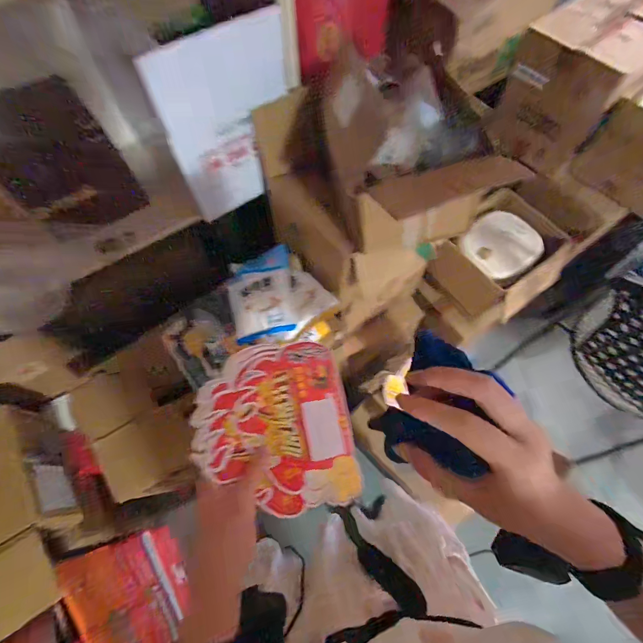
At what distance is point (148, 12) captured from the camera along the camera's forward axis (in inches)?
22.68

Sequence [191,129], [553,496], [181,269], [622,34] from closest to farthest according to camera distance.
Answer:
[553,496]
[191,129]
[181,269]
[622,34]

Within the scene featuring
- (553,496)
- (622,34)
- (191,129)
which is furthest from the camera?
(622,34)

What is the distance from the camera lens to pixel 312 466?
0.378 meters

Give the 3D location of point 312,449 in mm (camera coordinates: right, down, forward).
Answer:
(-10, 147, 387)

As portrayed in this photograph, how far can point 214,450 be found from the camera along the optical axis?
1.147 feet

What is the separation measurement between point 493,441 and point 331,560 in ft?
0.790

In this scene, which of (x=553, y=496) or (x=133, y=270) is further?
(x=133, y=270)

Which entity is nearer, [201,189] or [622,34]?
[201,189]

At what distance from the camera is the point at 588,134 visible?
922 millimetres

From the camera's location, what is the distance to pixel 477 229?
3.752 feet

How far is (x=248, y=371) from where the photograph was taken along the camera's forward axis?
0.399 m

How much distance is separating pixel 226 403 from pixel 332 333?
54.2cm

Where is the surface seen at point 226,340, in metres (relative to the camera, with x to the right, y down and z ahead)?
(-0.219, 0.049, 0.813)

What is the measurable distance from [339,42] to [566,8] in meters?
0.761

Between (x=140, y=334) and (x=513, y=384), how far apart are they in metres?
1.264

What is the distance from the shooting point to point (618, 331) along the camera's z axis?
0.803 meters

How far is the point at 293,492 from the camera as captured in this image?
362 millimetres

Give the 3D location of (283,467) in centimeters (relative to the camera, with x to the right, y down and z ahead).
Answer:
(-4.0, 16.0, 36.9)

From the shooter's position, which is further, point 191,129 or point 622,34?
point 622,34

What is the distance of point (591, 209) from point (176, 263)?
1.258 m

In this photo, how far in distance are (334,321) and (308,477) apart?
1.805 ft

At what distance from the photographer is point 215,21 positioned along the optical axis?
600 millimetres
